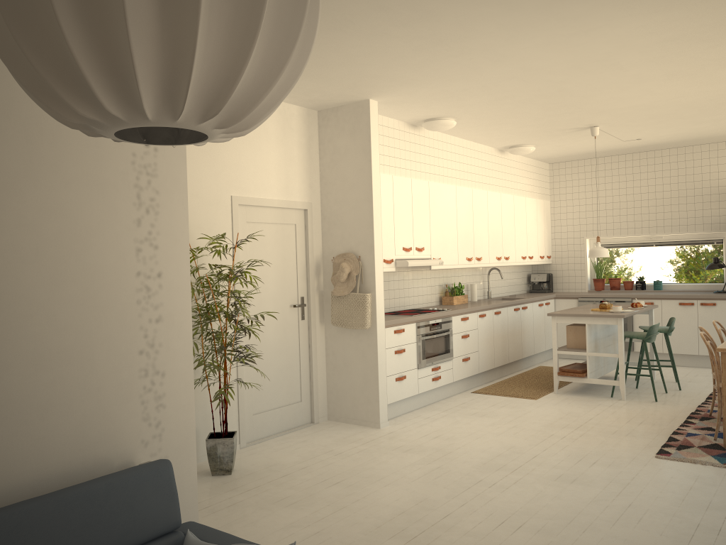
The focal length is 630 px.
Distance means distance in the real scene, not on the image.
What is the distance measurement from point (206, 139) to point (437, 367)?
554cm

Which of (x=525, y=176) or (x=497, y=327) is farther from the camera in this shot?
(x=525, y=176)

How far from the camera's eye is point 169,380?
2.50 meters

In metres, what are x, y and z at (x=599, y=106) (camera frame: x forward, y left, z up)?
(6.08, -2.29, 1.56)

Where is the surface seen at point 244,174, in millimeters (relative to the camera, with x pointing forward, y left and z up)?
(5159, 969, 768)

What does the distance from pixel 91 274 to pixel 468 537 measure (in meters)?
2.31

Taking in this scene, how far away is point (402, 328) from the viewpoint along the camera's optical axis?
5.94 meters

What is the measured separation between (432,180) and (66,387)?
17.2ft

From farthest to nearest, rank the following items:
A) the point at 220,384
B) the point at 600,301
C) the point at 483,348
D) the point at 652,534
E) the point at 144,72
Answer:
the point at 600,301 → the point at 483,348 → the point at 220,384 → the point at 652,534 → the point at 144,72

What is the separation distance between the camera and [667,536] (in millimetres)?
3232

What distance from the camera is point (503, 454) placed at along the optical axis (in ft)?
15.4

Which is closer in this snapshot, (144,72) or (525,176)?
(144,72)

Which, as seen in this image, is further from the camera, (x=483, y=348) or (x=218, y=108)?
(x=483, y=348)

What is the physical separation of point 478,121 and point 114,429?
17.1ft

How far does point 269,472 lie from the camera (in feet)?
14.6

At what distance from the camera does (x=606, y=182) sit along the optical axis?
9121mm

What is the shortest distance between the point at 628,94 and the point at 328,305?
3.32 meters

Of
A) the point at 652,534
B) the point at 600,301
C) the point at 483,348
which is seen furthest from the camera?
the point at 600,301

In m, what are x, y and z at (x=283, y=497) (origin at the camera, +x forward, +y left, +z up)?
(3.95, 0.50, -1.44)

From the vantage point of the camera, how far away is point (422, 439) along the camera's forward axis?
515cm

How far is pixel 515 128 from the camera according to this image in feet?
22.9

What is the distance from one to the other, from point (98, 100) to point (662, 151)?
9.05 m

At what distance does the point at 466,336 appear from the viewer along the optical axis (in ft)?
22.6
